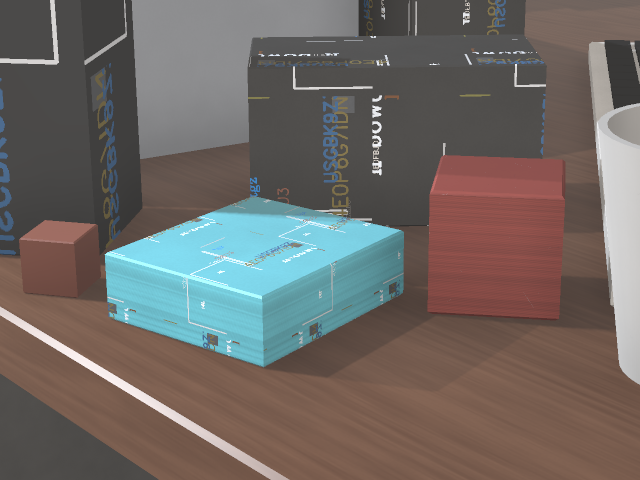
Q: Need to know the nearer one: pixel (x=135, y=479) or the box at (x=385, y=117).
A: the box at (x=385, y=117)
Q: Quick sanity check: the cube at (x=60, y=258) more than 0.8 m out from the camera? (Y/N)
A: N
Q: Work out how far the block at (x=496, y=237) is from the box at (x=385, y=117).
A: about 0.113 m
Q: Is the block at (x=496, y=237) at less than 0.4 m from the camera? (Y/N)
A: N
